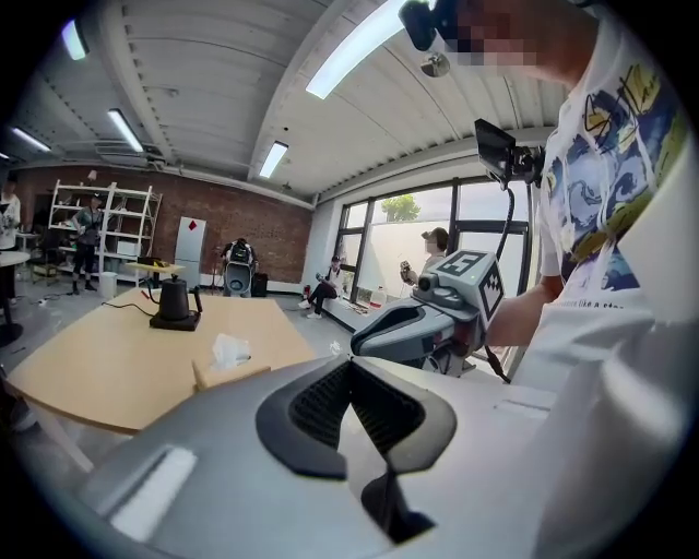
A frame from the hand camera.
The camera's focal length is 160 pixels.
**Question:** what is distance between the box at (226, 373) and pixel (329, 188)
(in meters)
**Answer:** approx. 4.2 meters

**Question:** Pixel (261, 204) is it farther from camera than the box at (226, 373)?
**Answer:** yep

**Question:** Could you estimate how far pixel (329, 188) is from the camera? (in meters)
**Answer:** approx. 3.7 meters

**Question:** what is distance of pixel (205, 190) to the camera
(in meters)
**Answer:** approx. 2.8 meters

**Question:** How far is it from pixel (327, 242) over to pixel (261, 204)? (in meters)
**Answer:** approx. 1.9 meters

